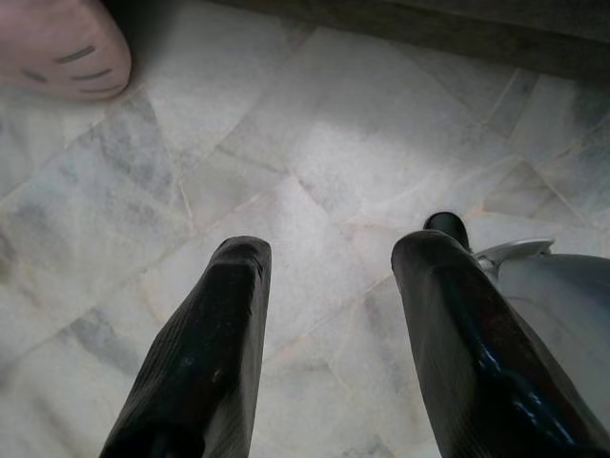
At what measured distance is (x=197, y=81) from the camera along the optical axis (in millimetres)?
709

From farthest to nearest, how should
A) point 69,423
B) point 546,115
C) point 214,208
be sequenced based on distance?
point 69,423 → point 214,208 → point 546,115

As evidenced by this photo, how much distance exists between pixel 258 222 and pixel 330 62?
300mm

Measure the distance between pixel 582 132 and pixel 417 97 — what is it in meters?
0.25

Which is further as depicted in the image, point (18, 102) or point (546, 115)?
point (18, 102)

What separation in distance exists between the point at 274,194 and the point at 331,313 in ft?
0.75

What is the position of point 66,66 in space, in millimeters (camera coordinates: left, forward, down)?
(397, 629, -265)

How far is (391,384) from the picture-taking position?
2.084 feet

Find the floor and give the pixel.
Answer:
(315, 153)

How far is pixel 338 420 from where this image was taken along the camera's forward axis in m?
0.66

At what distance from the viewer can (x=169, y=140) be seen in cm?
72.5

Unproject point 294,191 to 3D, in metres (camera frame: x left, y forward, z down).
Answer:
(0.023, 0.669, -0.063)

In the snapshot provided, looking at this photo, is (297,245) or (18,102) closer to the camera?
(297,245)

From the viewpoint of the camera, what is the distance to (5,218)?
82.5cm

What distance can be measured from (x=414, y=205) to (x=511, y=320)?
58.3cm

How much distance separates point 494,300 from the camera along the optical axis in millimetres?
65

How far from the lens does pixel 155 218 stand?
73.1 cm

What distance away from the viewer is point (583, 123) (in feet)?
1.89
